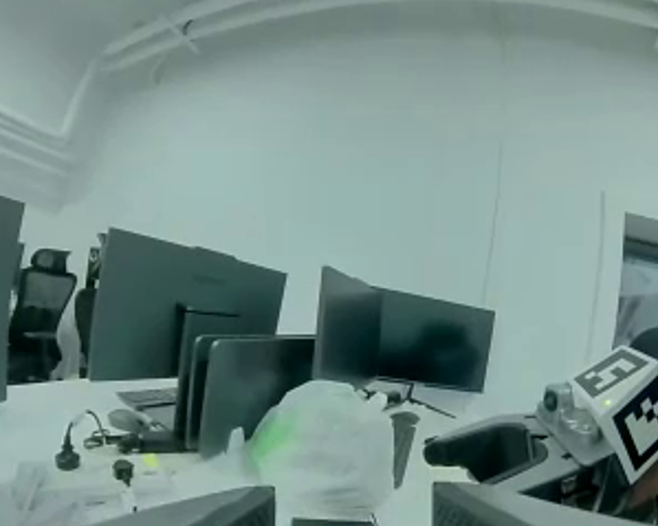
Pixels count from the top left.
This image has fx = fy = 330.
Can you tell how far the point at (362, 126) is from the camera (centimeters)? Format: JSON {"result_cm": 183.1}
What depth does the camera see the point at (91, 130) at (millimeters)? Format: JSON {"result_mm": 2837}
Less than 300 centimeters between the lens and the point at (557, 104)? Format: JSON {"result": true}
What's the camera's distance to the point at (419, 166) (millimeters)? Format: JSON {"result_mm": 1646}
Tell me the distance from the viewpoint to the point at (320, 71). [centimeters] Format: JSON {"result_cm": 205.5}
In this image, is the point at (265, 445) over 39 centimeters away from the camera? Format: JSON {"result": true}
